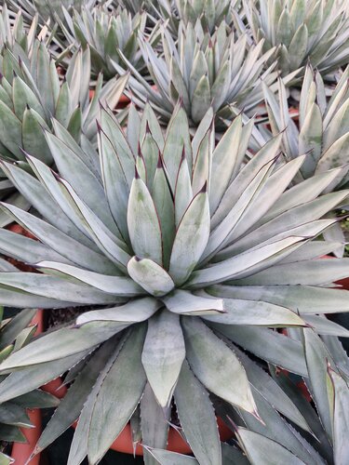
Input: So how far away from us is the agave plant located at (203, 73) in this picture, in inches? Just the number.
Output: 52.7
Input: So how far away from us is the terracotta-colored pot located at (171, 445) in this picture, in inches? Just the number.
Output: 37.0
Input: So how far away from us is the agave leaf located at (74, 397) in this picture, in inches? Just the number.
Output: 34.9
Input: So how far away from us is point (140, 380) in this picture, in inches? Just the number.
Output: 33.3
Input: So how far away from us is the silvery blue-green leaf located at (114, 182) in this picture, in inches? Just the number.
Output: 35.2
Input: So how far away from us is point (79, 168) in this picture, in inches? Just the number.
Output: 37.3
